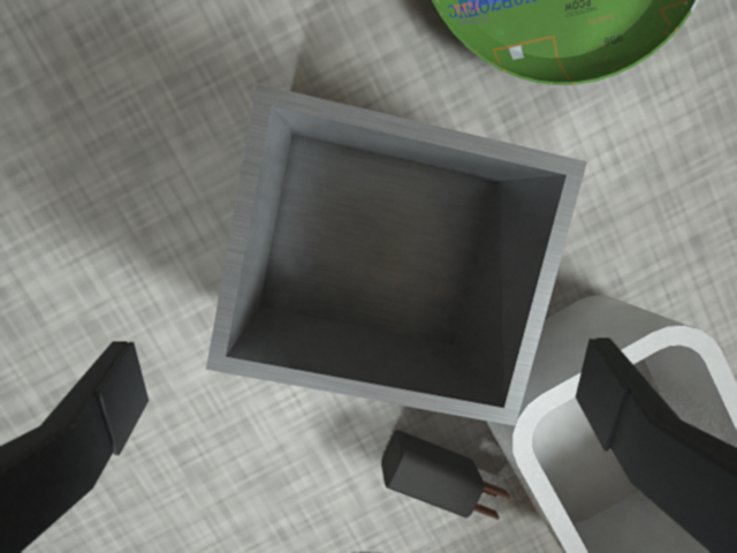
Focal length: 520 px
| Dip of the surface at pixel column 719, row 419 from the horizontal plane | 90 degrees |
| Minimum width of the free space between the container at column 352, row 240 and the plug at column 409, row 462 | 2 in |
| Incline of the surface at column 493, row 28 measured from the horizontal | 0 degrees |
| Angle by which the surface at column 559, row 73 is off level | 38 degrees |
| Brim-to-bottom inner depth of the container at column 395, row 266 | 3 in |
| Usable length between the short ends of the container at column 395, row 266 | 4 in |
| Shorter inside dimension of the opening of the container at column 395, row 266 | 3 in |
